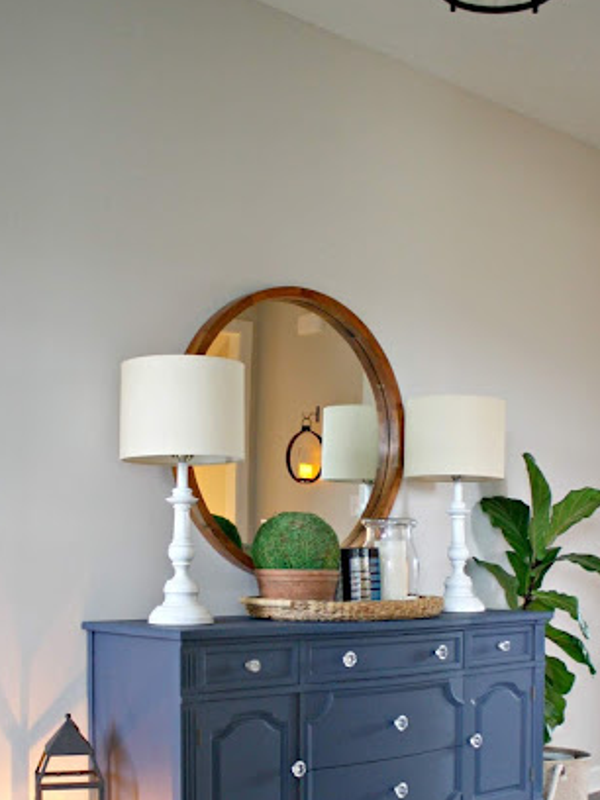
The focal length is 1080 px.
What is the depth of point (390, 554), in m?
3.451
